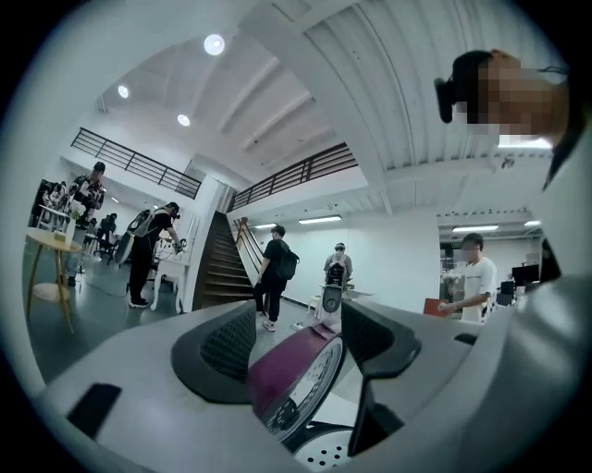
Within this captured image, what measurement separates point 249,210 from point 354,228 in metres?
3.131

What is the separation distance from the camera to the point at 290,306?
10.822ft

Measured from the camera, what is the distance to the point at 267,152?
20.120 feet

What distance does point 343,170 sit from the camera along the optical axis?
2270mm

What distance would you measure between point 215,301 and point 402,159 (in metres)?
3.658

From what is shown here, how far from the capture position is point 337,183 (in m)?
2.312

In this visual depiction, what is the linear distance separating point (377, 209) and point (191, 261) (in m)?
3.732

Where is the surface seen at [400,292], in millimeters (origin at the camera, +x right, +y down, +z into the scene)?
(1942, 1108, 2212)

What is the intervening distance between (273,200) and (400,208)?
9.870 feet

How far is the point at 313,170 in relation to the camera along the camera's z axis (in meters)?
3.105

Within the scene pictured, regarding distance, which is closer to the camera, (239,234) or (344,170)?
(344,170)

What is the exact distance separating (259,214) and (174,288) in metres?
2.927

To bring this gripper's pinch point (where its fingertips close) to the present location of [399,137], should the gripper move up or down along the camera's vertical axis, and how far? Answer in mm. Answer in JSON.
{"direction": "up", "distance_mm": 1207}

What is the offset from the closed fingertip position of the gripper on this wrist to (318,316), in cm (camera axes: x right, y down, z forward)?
(38.6, 163.0, 250.1)

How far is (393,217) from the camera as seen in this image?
2.702 meters

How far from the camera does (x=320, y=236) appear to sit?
3781mm

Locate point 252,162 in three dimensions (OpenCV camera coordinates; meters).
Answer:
(-2.408, -3.779, 6.554)

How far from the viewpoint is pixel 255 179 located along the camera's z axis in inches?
268.22

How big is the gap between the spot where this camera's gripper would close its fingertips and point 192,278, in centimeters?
215.9

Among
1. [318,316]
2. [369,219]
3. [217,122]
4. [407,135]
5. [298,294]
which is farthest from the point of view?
[217,122]

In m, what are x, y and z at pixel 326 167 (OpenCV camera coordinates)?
(0.576, -1.411, 2.728)

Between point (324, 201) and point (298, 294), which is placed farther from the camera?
point (298, 294)

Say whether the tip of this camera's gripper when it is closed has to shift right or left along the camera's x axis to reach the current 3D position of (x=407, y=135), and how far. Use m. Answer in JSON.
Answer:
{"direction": "right", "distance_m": 1.245}

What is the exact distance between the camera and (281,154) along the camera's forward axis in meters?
6.212

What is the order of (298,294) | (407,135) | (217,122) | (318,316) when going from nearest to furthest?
(407,135), (318,316), (298,294), (217,122)

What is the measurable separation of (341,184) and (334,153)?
0.958 metres

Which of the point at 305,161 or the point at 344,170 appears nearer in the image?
the point at 344,170
